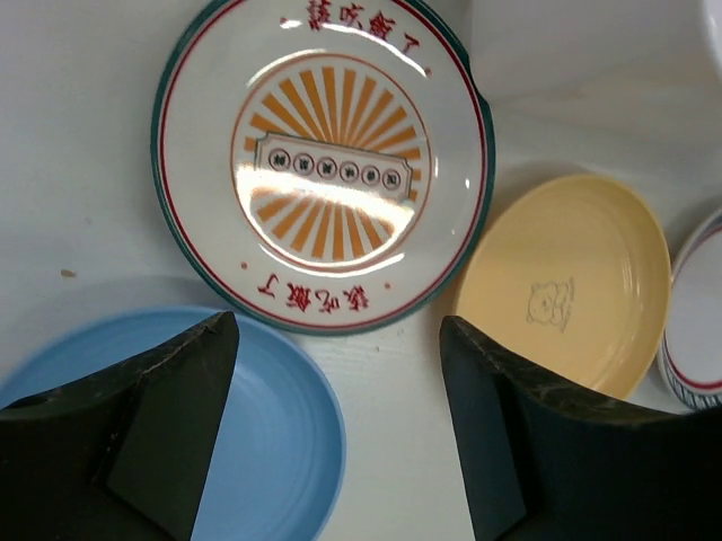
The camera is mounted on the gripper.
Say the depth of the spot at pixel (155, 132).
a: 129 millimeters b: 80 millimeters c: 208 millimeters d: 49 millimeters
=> c
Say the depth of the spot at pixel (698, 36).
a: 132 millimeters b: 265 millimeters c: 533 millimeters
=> a
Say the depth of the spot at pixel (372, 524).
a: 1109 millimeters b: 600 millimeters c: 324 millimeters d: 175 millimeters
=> c
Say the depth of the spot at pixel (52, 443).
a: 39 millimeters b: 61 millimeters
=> b
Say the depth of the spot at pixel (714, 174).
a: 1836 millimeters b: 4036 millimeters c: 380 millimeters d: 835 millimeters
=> c
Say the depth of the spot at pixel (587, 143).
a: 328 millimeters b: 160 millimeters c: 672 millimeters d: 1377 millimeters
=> a
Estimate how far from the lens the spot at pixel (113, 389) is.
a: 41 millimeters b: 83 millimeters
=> b
